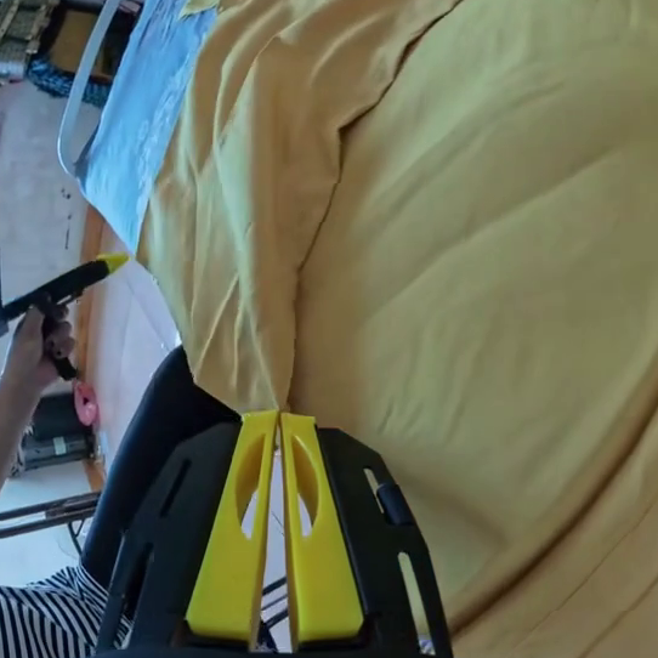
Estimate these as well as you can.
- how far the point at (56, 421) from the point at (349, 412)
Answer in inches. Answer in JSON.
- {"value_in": 165}
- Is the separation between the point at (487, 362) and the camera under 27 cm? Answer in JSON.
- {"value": true}
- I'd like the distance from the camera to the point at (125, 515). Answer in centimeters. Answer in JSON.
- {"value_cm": 34}
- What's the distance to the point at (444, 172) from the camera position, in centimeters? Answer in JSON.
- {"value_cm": 19}
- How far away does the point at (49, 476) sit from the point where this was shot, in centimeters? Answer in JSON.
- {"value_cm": 286}
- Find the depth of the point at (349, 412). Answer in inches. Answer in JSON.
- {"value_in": 9}
